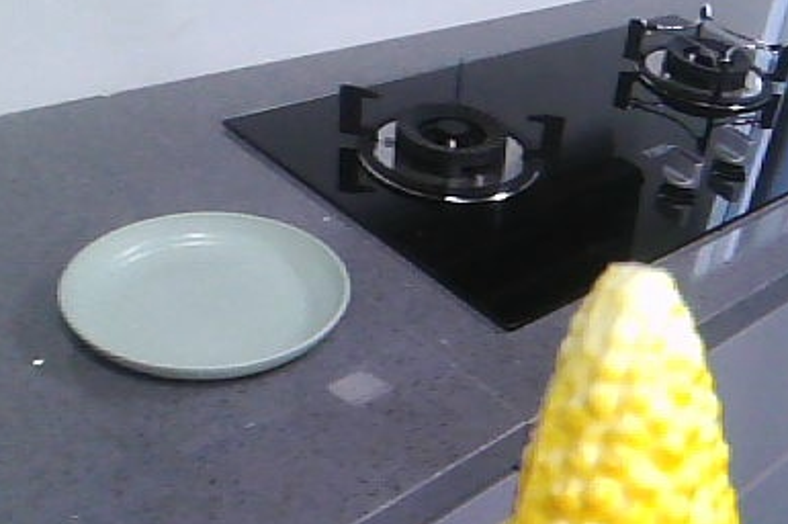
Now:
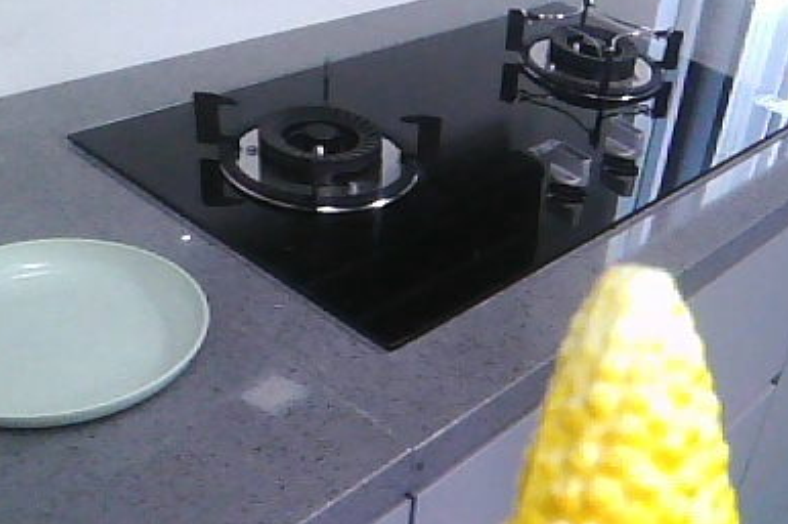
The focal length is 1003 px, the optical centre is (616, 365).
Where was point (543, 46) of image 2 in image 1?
[659, 55]
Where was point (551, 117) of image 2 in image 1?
[660, 124]
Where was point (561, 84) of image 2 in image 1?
[674, 93]
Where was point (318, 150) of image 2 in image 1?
[450, 143]
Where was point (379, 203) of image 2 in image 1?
[501, 196]
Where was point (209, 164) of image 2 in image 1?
[348, 153]
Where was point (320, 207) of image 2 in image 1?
[448, 197]
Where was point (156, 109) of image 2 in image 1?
[303, 100]
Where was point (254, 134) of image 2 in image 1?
[392, 126]
